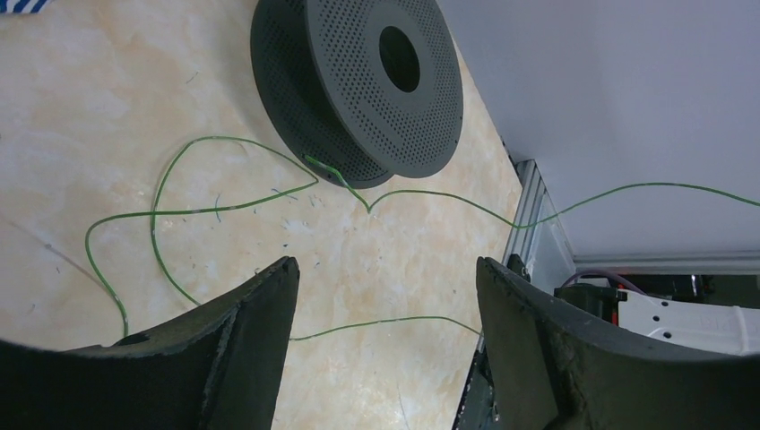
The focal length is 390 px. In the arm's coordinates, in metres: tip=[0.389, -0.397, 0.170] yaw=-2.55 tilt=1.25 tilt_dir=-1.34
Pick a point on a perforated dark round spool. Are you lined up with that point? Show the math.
Perforated dark round spool: at (397, 105)
Spot straight below the gripper: (217, 281)
Error right in the picture: about 0.101 m
Error up in the picture: about 0.139 m
Picture right, in the arm's axes = (cos(yaw), sin(yaw)) = (cos(-2.55), sin(-2.55)) = (-0.830, -0.558)
Picture up, in the arm's axes = (-sin(yaw), cos(yaw)) = (0.558, -0.830)
Move = error right * picture right + error up * picture up = 0.101 * (-0.830, -0.558) + 0.139 * (0.558, -0.830) = (-0.006, -0.172) m
New position = tip + move = (0.389, -0.397) + (-0.006, -0.172) = (0.383, -0.569) m
Distance to move = sqrt((-0.006)^2 + (-0.172)^2) = 0.172 m
Lined up (within 0.02 m)? 0.172 >= 0.02, so no
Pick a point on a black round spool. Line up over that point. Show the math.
Black round spool: at (357, 64)
Spot straight below the gripper: (217, 281)
Error right in the picture: about 0.054 m
Error up in the picture: about 0.150 m
Picture right, in the arm's axes = (cos(yaw), sin(yaw)) = (cos(-2.55), sin(-2.55)) = (-0.830, -0.558)
Picture up, in the arm's axes = (-sin(yaw), cos(yaw)) = (0.558, -0.830)
Move = error right * picture right + error up * picture up = 0.054 * (-0.830, -0.558) + 0.150 * (0.558, -0.830) = (0.039, -0.155) m
New position = tip + move = (0.389, -0.397) + (0.039, -0.155) = (0.428, -0.552) m
Distance to move = sqrt(0.039^2 + (-0.155)^2) = 0.160 m
Lined up before the move (within 0.02 m)? 0.160 >= 0.02, so no
